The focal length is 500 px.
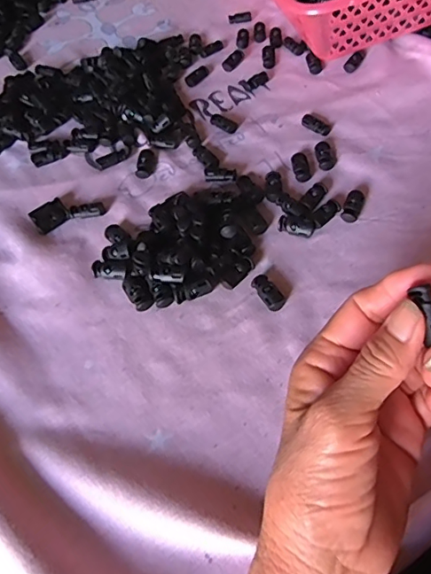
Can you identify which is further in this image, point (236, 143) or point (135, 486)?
point (236, 143)

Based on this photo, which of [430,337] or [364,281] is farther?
[364,281]

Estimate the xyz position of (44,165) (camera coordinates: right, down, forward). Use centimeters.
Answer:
(-15.3, -11.3, 46.0)

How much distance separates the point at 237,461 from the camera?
308 mm

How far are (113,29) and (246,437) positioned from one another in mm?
491

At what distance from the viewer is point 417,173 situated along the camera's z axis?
399 millimetres

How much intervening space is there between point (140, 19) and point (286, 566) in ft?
1.894

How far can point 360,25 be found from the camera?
0.439m

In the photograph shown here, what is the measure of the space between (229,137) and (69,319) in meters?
0.209

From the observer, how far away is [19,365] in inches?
14.16

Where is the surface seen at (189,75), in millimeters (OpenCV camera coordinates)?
(-27, -220, 499)

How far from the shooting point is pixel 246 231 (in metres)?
0.387

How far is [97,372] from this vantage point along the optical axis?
351 mm

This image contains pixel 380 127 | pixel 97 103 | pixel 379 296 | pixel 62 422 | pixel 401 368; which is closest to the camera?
pixel 401 368

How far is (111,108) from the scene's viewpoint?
18.78 inches

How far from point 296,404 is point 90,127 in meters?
0.345

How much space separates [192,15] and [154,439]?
1.603 ft

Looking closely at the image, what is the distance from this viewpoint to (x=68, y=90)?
1.634ft

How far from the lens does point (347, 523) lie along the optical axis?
0.214 meters

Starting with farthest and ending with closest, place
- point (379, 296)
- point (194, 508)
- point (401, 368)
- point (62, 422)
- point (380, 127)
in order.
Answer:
point (380, 127)
point (62, 422)
point (194, 508)
point (379, 296)
point (401, 368)

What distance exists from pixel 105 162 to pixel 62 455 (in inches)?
9.56

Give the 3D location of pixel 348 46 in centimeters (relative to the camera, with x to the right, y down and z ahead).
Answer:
(13.2, -24.0, 45.9)

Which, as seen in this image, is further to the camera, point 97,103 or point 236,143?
point 97,103
